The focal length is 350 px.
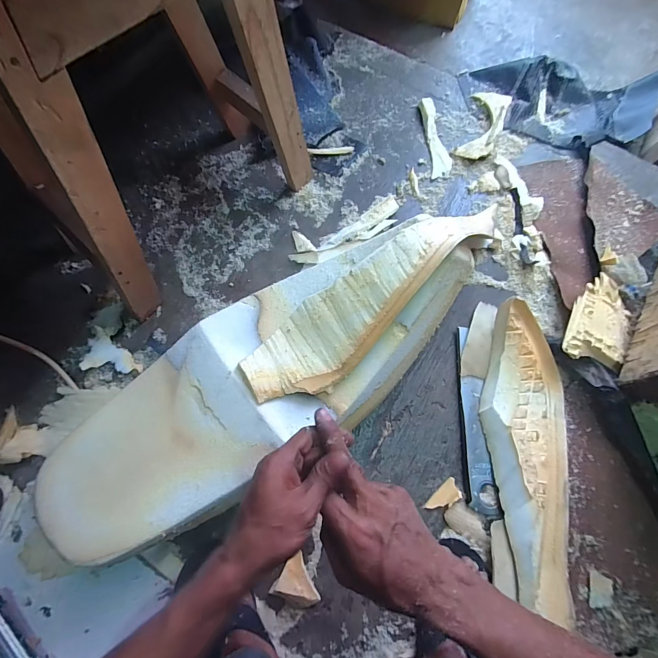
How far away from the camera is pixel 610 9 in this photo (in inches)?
46.13

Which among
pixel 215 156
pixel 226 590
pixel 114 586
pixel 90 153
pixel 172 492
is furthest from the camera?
pixel 215 156

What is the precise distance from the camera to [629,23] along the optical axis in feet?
3.72

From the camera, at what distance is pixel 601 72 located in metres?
1.06

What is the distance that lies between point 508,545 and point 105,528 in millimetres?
546

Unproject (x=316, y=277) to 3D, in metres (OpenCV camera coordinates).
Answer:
(-0.019, -0.080, 0.540)

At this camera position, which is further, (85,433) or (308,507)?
(85,433)

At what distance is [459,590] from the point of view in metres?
0.29

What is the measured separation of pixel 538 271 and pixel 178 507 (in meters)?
0.73

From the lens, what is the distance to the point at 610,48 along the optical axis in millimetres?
1080

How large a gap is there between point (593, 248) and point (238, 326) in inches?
27.28

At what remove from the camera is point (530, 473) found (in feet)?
1.72

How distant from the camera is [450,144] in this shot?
78.9 centimetres

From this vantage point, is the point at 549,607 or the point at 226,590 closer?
the point at 226,590

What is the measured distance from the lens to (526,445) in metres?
0.55

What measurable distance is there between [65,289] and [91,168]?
0.41 meters

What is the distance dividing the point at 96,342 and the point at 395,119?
0.79 meters

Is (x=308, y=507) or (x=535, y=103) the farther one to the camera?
(x=535, y=103)

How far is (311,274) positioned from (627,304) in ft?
1.96

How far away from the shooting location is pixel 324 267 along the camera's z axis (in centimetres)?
54.3

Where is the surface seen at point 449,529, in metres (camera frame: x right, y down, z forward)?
(0.186, 0.309, 0.536)

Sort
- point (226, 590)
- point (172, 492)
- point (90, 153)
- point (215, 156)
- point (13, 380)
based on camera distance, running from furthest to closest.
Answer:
point (215, 156) > point (13, 380) > point (172, 492) > point (90, 153) > point (226, 590)

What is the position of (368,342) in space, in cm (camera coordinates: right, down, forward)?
(5.4, 1.8, 47.8)
